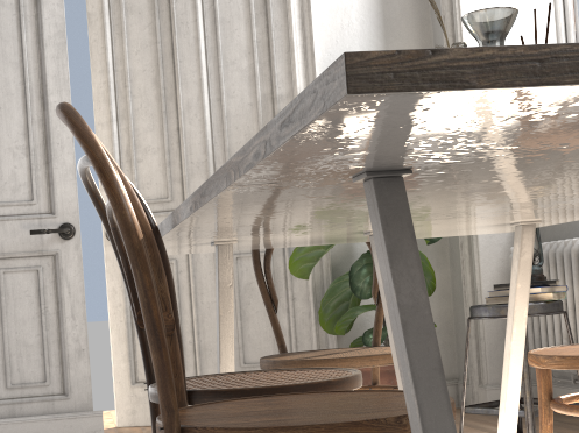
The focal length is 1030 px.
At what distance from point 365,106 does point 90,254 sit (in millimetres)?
45608

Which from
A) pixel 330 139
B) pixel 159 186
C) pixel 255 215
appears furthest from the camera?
pixel 159 186

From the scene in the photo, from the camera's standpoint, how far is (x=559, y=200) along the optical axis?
1910 mm

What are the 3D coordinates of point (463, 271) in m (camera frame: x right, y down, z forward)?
(0.81, 0.26, 4.90)

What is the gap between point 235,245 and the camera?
8.51 ft

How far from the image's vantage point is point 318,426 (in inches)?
51.1

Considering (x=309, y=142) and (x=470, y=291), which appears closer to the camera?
(x=309, y=142)

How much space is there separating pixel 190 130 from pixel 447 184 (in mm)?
3834

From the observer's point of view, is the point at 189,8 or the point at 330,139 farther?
the point at 189,8

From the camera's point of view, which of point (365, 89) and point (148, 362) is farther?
point (148, 362)

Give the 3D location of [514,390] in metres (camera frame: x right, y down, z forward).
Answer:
(0.58, 0.45, 2.68)

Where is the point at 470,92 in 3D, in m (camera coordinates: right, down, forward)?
(0.13, -0.09, 0.74)

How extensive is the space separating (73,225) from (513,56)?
4.23 metres

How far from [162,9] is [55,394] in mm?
1995

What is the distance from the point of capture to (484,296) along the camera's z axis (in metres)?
4.80

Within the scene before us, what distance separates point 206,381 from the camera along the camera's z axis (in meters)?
2.18

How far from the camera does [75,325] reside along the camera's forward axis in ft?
15.6

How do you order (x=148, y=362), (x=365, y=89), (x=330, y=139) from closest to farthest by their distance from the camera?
1. (x=365, y=89)
2. (x=330, y=139)
3. (x=148, y=362)

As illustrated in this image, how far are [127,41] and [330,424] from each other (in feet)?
13.9

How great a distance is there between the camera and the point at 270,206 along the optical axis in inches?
61.0

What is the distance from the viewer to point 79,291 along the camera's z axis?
189 inches

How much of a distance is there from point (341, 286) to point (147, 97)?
55.3 inches

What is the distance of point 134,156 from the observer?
5.23 metres
